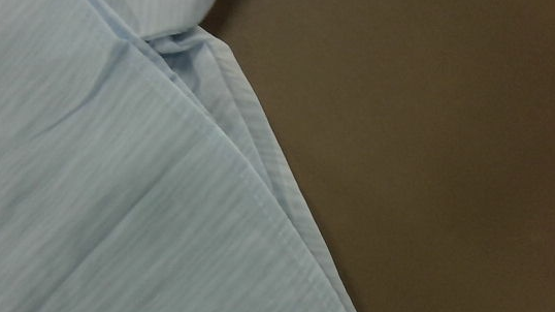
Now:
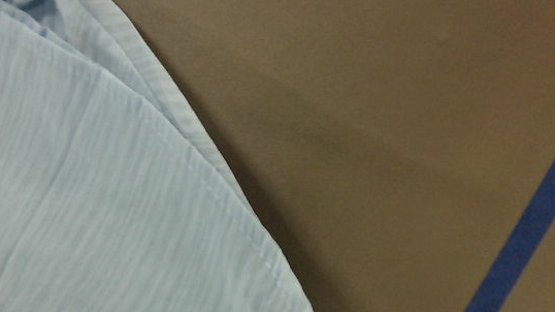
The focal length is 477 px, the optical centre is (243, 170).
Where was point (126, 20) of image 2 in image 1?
[256, 100]
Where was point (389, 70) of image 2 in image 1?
[480, 236]
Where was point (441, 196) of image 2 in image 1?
out of view
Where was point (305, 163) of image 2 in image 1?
[377, 292]
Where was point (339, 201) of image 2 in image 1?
out of view
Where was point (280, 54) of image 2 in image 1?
[384, 184]
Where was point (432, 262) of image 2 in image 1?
out of view
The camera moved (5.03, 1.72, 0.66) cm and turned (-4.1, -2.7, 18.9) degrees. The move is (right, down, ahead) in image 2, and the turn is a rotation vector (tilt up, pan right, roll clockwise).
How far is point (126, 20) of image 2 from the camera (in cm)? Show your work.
Same point in image 1: (256, 100)
Lens distortion: small
Without the rotation = (256, 100) rotated by (4.1, 2.7, -18.9) degrees = (249, 61)
Parallax in x = 249 − 126 = 123 px
Pixels from centre = 249 − 243 = 6 px
Depth = (focal length × move right − pixels from centre × move ahead) ÷ parallax = (477 × 5.03 − 6 × 0.66) ÷ 123 = (2399.31 − 3.96) ÷ 123 = 2395.35 ÷ 123 = 19.5 cm
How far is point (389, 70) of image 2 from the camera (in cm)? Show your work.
Same point in image 1: (480, 236)
Lens distortion: small
Without the rotation = (480, 236) rotated by (4.1, 2.7, -18.9) degrees = (511, 118)
Parallax in x = 511 − 389 = 122 px
Pixels from centre = 511 − 243 = 268 px
Depth = (focal length × move right − pixels from centre × move ahead) ÷ parallax = (477 × 5.03 − 268 × 0.66) ÷ 122 = (2399.31 − 176.88) ÷ 122 = 2222.43 ÷ 122 = 18.2 cm
